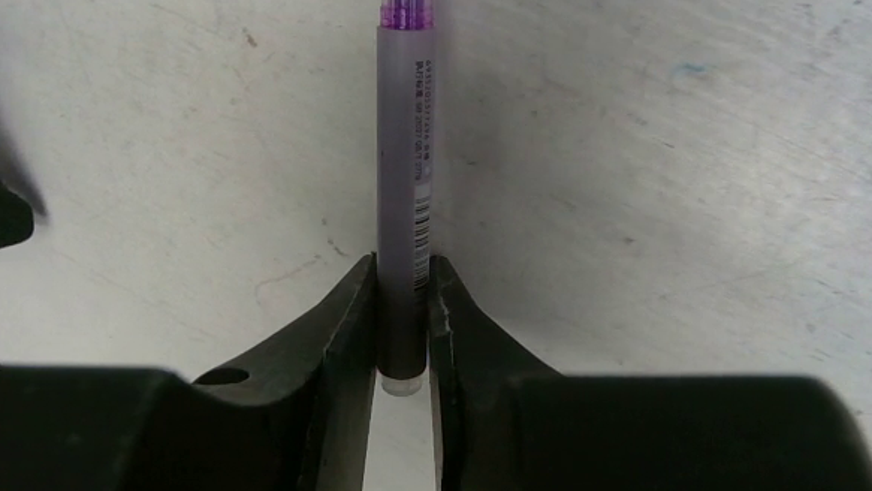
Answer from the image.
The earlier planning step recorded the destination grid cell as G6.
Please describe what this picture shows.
The picture shows a pen with a pale barrel and a translucent purple section positioned between two dark gripper jaws, above a pale, scuffed surface.
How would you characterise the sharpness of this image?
The image is somewhat soft, and the small printed text is difficult to read clearly.
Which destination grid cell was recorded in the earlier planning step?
The recorded destination grid cell was G6.
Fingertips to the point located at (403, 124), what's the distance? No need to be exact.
About 0.05 metres
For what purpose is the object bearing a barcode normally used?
It is normally used for writing.
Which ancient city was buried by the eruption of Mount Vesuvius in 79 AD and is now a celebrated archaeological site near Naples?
The city was Pompeii.
